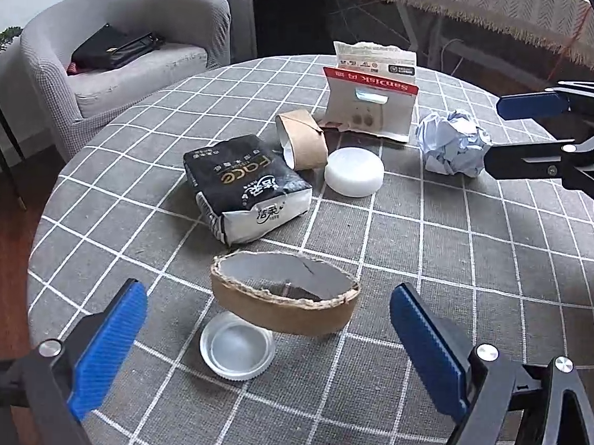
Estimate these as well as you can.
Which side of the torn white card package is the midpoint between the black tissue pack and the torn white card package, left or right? left
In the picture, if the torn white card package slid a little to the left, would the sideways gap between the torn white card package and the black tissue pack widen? no
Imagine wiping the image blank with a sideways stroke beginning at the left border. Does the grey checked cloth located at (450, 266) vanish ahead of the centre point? no
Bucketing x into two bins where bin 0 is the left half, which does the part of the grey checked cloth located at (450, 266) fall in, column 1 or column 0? column 1
